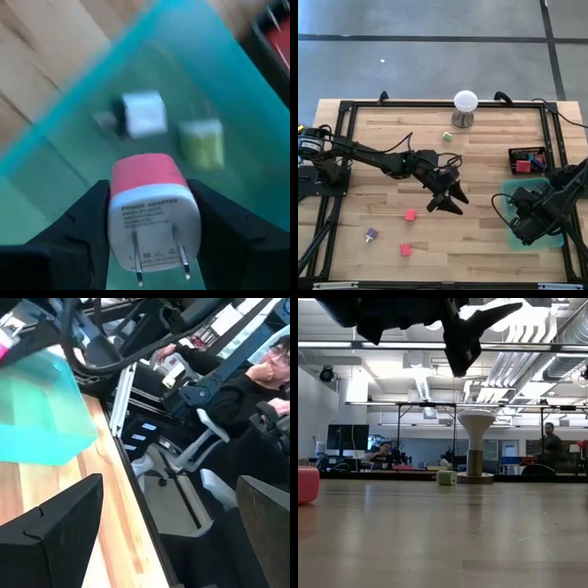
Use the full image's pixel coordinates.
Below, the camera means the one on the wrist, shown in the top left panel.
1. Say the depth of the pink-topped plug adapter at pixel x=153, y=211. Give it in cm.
8
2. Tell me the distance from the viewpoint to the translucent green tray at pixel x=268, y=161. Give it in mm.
250
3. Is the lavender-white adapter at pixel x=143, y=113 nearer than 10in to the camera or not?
Yes.
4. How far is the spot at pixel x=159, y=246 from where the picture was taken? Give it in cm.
8
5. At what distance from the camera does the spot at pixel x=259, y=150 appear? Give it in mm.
247
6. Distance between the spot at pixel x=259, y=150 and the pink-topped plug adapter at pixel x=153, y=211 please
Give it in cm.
20
